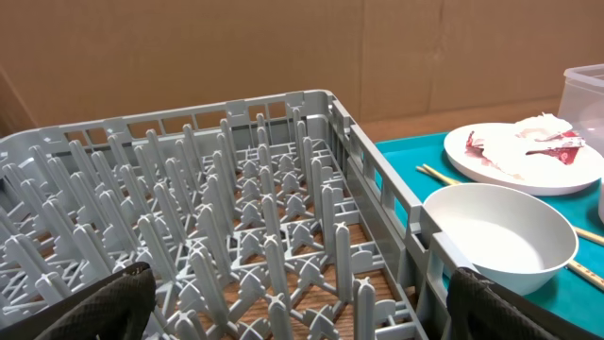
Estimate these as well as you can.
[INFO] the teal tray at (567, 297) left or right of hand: Right.
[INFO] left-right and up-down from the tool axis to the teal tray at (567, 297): Right by 22.2 cm; down by 13.3 cm.
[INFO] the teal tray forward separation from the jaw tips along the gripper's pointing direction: 11.1 cm.
